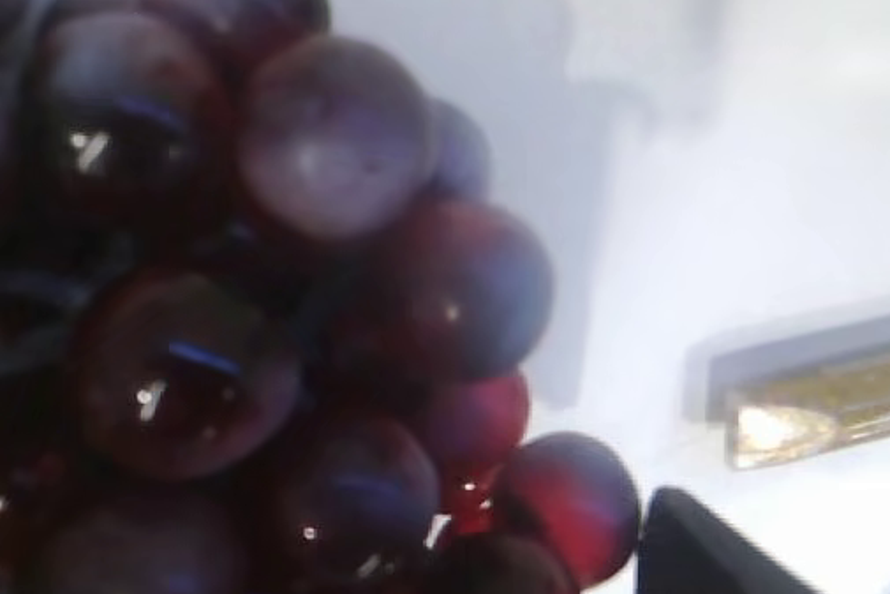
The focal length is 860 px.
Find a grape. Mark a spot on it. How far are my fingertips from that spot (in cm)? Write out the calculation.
Where the fingertips would meet: at (412, 548), depth ≈ 12.0 cm
Grape: at (337, 129), depth ≈ 7.1 cm
Ahead = object depth - fingertip depth = 7.1 - 12.0 = -4.9 cm
Right of the fingertips ≈ -0.7 cm
Down from the fingertips ≈ -4.7 cm
Total distance = √(ahead² + right² + down²) = √((-4.9)² + (-0.7)² + (-4.7)²) = 6.8 cm
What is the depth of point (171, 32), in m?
0.077
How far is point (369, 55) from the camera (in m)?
0.074
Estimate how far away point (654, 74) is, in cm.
12.1
